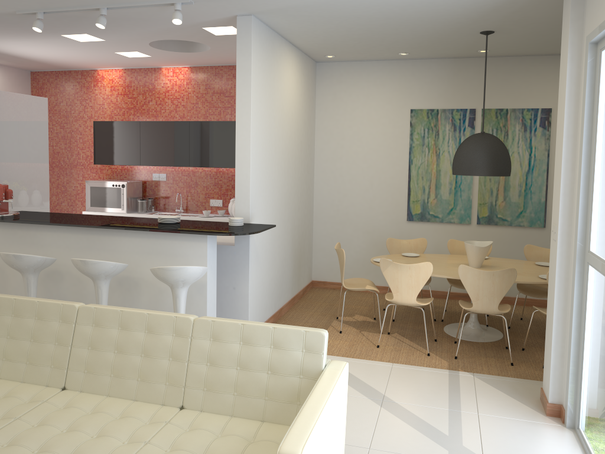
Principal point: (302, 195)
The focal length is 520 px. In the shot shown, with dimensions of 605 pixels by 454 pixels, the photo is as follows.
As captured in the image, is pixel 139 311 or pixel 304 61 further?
pixel 304 61

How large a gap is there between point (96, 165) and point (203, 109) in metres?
2.07

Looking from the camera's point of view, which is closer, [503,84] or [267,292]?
[267,292]

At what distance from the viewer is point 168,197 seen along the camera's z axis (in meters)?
8.08

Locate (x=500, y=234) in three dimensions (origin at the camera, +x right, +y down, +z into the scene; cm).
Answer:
(257, 50, 681)

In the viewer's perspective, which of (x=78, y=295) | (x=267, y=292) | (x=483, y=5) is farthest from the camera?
(x=267, y=292)

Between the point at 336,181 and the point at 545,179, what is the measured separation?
8.83 ft

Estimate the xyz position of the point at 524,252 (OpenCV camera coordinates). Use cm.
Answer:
(259, 65, 610)

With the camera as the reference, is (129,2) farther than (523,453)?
Yes

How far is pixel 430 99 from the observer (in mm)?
6931

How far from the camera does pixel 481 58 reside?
6.73 meters

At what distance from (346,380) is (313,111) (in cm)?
490

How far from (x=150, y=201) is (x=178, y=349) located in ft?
17.5

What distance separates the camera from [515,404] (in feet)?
13.2

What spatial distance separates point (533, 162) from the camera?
6.63m

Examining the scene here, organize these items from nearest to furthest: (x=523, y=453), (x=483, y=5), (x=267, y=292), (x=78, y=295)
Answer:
(x=523, y=453), (x=483, y=5), (x=78, y=295), (x=267, y=292)

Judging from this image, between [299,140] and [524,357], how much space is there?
3.52 metres

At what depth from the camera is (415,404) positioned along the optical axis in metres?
3.99

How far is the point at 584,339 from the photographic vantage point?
3523mm

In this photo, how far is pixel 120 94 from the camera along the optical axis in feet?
26.9

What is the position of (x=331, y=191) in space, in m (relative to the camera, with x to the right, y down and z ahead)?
(0.41, -0.07, 7.38)

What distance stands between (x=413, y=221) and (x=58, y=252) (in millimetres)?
4367

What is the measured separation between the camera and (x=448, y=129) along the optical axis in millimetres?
6875
